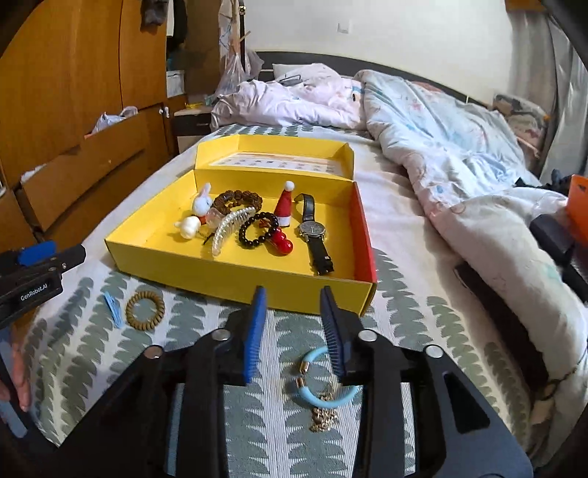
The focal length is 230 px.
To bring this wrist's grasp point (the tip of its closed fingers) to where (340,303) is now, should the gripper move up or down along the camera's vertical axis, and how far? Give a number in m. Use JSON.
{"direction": "down", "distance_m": 0.027}

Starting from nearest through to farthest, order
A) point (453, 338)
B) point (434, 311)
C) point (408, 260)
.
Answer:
point (453, 338) < point (434, 311) < point (408, 260)

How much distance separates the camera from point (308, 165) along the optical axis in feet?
1.564

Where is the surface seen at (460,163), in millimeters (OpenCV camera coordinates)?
(435, -186, 441)

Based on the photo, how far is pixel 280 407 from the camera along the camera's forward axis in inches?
6.25

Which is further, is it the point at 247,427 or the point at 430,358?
the point at 247,427

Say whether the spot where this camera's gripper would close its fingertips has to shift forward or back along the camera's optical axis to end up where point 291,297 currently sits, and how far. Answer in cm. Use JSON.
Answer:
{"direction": "forward", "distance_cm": 8.3}

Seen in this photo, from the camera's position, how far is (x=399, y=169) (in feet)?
1.924

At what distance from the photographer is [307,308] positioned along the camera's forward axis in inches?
8.57

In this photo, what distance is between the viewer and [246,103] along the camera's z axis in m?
0.862

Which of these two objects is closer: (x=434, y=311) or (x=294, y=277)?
(x=294, y=277)

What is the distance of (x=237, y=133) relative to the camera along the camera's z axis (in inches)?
31.68

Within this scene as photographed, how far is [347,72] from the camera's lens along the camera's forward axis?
1.313 meters

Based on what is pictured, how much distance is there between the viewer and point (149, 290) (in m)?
0.252

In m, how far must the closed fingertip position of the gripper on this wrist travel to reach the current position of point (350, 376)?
0.070

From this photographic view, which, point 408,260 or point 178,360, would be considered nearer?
point 178,360

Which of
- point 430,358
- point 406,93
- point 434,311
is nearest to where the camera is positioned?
point 430,358

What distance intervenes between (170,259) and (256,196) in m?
0.206

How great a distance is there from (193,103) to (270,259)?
1850 mm

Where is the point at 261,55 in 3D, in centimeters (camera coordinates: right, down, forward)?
(-21.6, -135.5, 130.2)

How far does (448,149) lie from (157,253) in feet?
3.292

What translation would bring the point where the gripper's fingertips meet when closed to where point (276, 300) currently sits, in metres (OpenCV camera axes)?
(-0.014, 0.028, 0.090)

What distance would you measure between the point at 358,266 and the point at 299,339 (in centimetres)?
11.0

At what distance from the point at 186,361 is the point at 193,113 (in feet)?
5.567

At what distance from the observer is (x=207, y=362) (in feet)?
0.208

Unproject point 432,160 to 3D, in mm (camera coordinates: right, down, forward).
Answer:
(346, -183, 454)

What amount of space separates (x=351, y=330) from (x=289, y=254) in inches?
8.42
